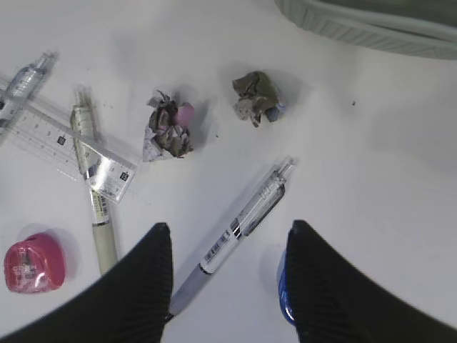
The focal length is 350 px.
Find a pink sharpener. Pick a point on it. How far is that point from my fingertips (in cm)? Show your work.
Where the fingertips would meet: pixel (226, 231), depth: about 12.1 cm
Pink sharpener: pixel (33, 264), depth: about 24.8 cm
Forward = object depth - fingertip depth = 24.8 - 12.1 = 12.7 cm
Right of the fingertips: about -13.6 cm
Down from the fingertips: about 4.9 cm
Straight-line distance = sqrt(forward^2 + right^2 + down^2) = sqrt(12.7^2 + (-13.6)^2 + 4.9^2) = 19.2 cm
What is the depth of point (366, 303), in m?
0.072
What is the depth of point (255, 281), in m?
0.251
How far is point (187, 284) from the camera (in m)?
0.247
